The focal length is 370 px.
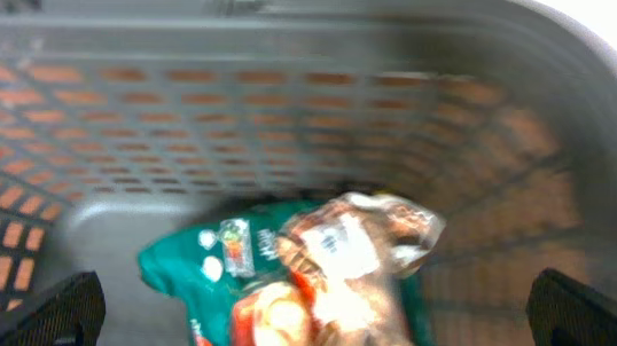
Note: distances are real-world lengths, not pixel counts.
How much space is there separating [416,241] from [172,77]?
0.645 ft

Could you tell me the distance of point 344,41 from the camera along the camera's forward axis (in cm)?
16.6

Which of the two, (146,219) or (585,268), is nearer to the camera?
(585,268)

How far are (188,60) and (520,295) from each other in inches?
7.93

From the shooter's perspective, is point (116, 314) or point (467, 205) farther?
point (116, 314)

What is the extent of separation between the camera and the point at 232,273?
0.972 feet

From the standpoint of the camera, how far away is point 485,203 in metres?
0.211

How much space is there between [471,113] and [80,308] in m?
0.189

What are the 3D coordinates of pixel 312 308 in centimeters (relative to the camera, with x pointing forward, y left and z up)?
(26.1, -0.3, -9.5)

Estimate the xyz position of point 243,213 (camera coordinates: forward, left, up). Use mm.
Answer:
(310, 53, -33)

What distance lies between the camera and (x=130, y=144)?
27.1 centimetres

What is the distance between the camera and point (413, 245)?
0.894 feet

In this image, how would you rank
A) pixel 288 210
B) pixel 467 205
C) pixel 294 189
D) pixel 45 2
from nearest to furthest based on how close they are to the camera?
pixel 45 2 → pixel 467 205 → pixel 288 210 → pixel 294 189

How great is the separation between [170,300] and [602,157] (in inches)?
13.85

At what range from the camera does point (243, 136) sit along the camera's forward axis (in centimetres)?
25.1

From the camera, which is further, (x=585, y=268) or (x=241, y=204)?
(x=241, y=204)

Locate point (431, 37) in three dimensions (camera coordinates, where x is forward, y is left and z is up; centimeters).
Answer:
(16.1, -5.5, 6.0)

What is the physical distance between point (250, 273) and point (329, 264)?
0.068 meters

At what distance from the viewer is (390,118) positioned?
21.9 cm

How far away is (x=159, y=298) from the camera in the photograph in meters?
0.359

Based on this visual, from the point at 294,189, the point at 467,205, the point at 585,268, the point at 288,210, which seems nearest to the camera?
the point at 585,268

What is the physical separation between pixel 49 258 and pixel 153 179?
12.6 cm

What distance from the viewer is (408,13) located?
157 millimetres
